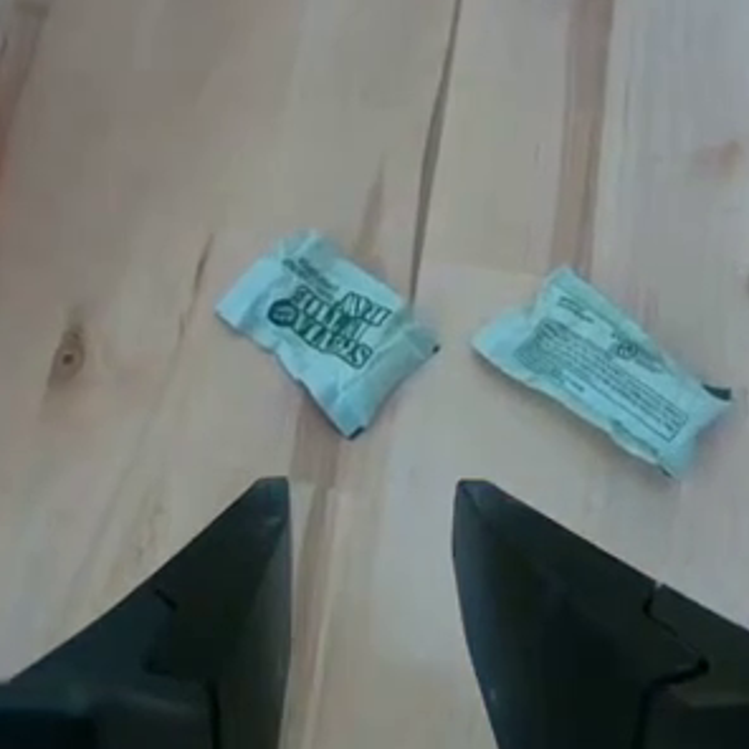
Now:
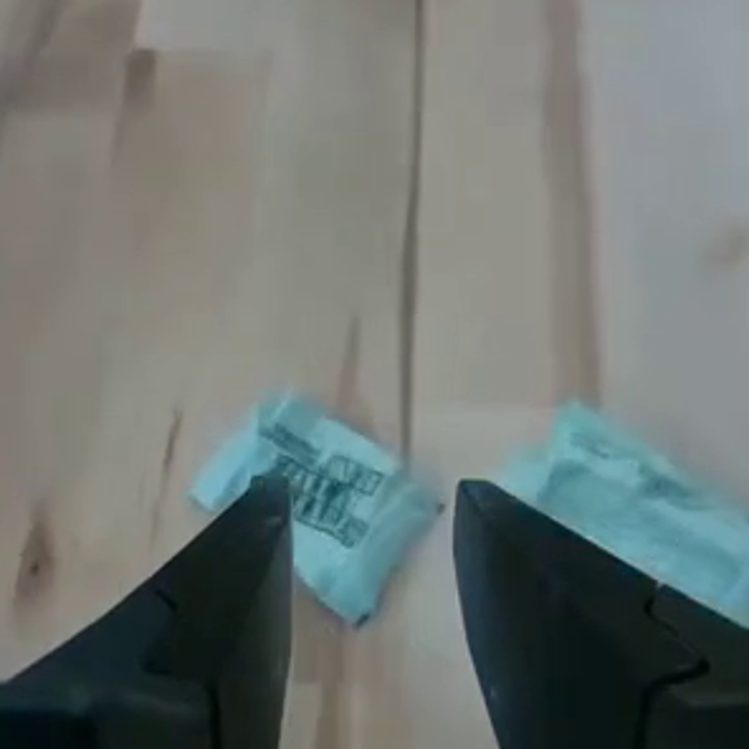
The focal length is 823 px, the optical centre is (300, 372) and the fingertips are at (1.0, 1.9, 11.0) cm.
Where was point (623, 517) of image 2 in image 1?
[596, 371]
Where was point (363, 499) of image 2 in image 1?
[370, 328]
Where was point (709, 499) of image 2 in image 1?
[669, 364]
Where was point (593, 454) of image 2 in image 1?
[576, 316]
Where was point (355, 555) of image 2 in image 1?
[358, 376]
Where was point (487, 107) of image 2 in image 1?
[523, 3]
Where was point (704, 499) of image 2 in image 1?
[665, 364]
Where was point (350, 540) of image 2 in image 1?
[356, 361]
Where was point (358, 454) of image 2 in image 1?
[370, 292]
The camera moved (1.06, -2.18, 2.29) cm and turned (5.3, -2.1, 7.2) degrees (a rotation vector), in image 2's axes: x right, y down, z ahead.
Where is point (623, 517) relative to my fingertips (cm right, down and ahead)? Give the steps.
Match in image 1: (596, 371)
Lens distortion: small
Without the rotation = (596, 371) rotated by (-5.3, 2.1, -7.2) degrees = (633, 408)
Parallax in y = 408 - 517 = -109 px
Pixels from centre = 408 - 372 = 36 px
Depth = (focal length * move down - pixels from centre * move ahead) / parallax = (823 * (-2.18) - 36 * 2.29) / (-109) = (-1794.14 - 82.44) / (-109) = -1876.58 / (-109) = 17.2 cm
Right of the camera = (x - centre x) * depth / focal length = (623 - 300) * 17.2 / 823 = 6.8 cm
Down from the camera = (y - centre y) * depth / focal length = (517 - 372) * 17.2 / 823 = 3.0 cm
From the fingertips = (right, down, depth) - fingertips = (6.8, 3.0, 17.2) - (1.0, 1.9, 11.0) = (5.8, 1.1, 6.2) cm
Between the fingers? no
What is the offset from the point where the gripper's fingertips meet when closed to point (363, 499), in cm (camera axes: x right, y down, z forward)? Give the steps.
Match in image 1: (370, 328)
Lens distortion: small
Without the rotation = (370, 328) rotated by (-5.3, 2.1, -7.2) degrees = (399, 394)
Parallax in y = 394 - 499 = -105 px
Pixels from centre = 394 - 372 = 22 px
Depth = (focal length * move down - pixels from centre * move ahead) / parallax = (823 * (-2.18) - 22 * 2.29) / (-105) = (-1794.14 - 50.38) / (-105) = -1844.52 / (-105) = 17.6 cm
Right of the camera = (x - centre x) * depth / focal length = (363 - 300) * 17.6 / 823 = 1.3 cm
Down from the camera = (y - centre y) * depth / focal length = (499 - 372) * 17.6 / 823 = 2.7 cm
From the fingertips = (right, down, depth) - fingertips = (1.3, 2.7, 17.6) - (1.0, 1.9, 11.0) = (0.3, 0.8, 6.6) cm
Between the fingers? no
